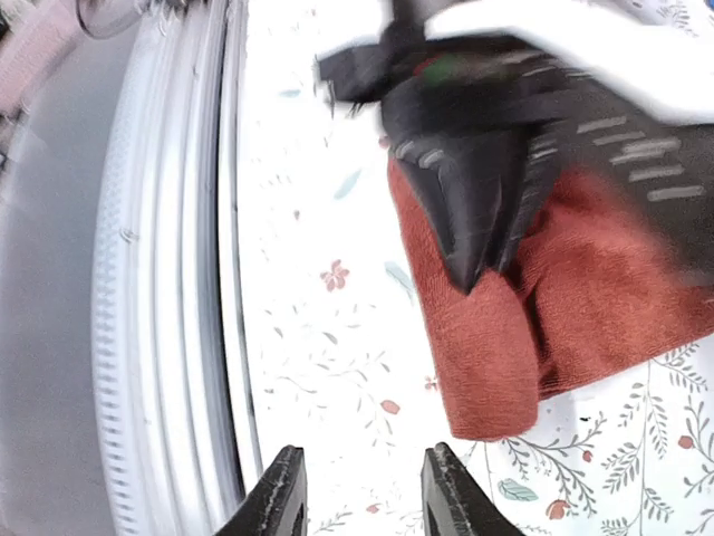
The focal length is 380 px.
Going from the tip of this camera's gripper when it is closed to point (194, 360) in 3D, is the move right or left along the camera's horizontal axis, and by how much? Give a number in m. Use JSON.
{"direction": "left", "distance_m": 0.112}

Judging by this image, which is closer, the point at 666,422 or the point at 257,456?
the point at 666,422

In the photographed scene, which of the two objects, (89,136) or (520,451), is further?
(89,136)

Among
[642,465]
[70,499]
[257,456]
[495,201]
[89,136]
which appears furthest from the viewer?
[89,136]

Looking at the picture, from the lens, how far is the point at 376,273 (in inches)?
8.30

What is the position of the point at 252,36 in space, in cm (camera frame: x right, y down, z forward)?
(-9.8, -21.1, 29.8)

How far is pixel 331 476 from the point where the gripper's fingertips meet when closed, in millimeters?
119

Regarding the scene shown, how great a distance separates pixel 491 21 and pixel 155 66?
0.399 metres

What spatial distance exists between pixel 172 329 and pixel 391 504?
185 millimetres

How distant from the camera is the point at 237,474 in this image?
22.1 cm

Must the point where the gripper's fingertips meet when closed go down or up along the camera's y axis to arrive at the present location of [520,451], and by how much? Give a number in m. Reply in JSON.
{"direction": "down", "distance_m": 0.042}

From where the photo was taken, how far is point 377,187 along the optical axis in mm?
223

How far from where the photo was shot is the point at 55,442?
0.271m

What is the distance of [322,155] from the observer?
0.785 ft

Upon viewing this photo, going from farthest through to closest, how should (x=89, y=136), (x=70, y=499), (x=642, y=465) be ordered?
(x=89, y=136), (x=70, y=499), (x=642, y=465)

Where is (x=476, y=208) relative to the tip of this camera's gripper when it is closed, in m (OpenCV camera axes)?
(0.037, -0.071, 0.024)

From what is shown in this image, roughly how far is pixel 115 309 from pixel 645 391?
37.1 cm

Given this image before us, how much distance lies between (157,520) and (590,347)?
311mm

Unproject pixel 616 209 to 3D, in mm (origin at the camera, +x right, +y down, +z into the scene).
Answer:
(133, -29, 164)

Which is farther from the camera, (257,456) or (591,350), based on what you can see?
(257,456)

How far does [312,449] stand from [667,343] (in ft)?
0.654

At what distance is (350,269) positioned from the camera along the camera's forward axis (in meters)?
0.216

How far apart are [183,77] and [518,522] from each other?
0.438m

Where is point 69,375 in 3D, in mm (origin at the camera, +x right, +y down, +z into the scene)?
(-273, 104, 277)

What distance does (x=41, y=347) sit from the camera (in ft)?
0.997

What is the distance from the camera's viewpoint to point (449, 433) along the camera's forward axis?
0.179 meters

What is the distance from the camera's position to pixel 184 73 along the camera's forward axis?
317mm
